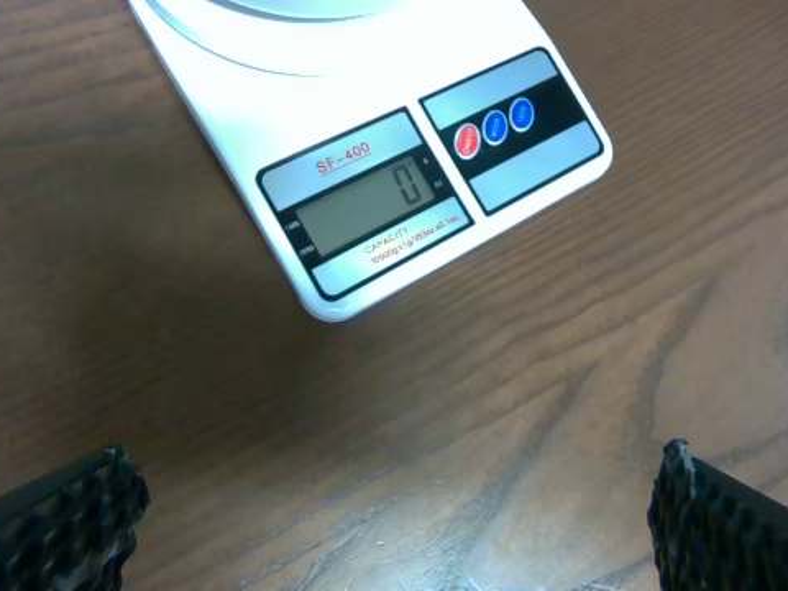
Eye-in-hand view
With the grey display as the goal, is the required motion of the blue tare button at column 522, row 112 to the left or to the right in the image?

left

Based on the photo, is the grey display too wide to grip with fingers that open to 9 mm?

Yes

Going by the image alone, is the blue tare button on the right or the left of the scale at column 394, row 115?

right

